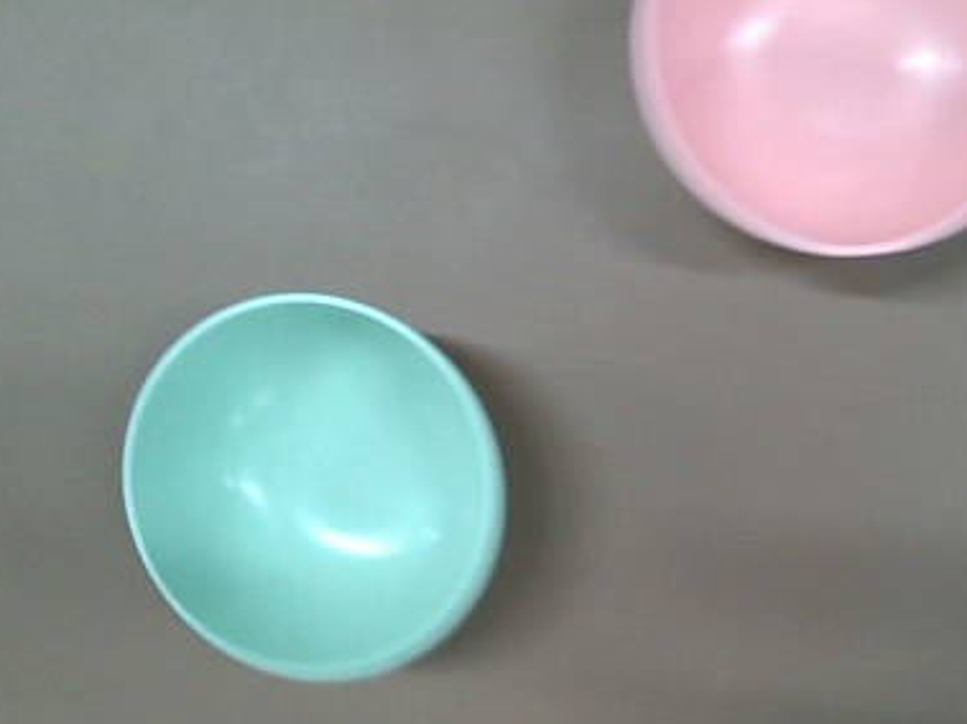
Exceeds 0.3 metres in width: the green bowl at (315, 470)?
A. No
B. Yes
A. No
What depth does the camera see the green bowl at (315, 470) at?
A. 0.053 metres
B. 0.104 metres
C. 0.202 metres
D. 0.394 metres
D. 0.394 metres
